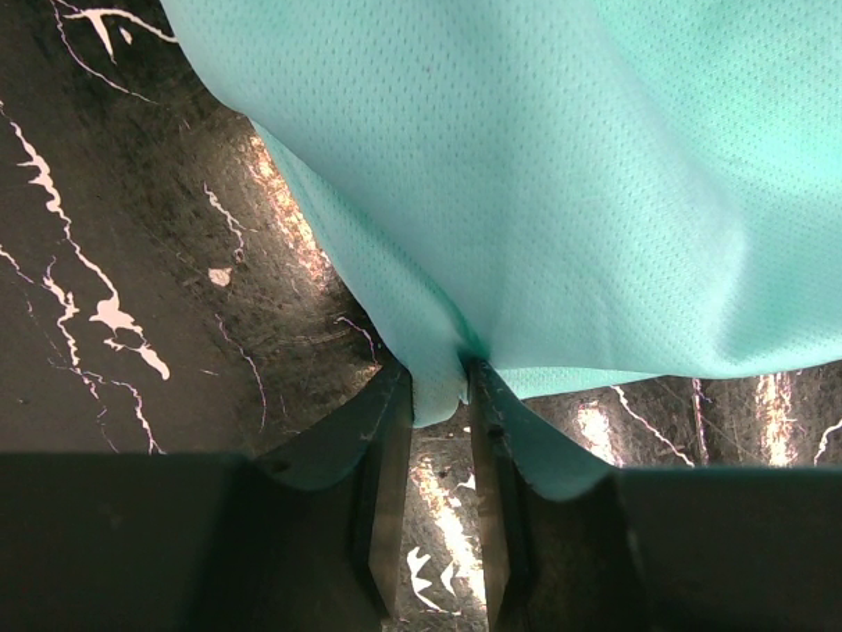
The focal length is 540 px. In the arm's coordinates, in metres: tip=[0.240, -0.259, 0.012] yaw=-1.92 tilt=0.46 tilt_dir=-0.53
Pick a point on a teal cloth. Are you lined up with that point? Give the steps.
Teal cloth: at (578, 177)
Where the gripper would land: (439, 373)
Offset right in the picture: about 0.028 m
Offset up in the picture: about 0.056 m
Picture right, in the arm's axes = (cos(yaw), sin(yaw)) = (cos(-1.92), sin(-1.92)) = (-0.342, -0.940)
Picture up, in the arm's axes = (-sin(yaw), cos(yaw)) = (0.940, -0.342)
Move = offset right * picture right + offset up * picture up = 0.028 * (-0.342, -0.940) + 0.056 * (0.940, -0.342) = (0.043, -0.045) m
Goal = tip + move = (0.240, -0.259) + (0.043, -0.045) = (0.283, -0.304) m
Length of the move = sqrt(0.043^2 + (-0.045)^2) = 0.062 m
Lined up (within 0.02 m)? 0.062 >= 0.02, so no
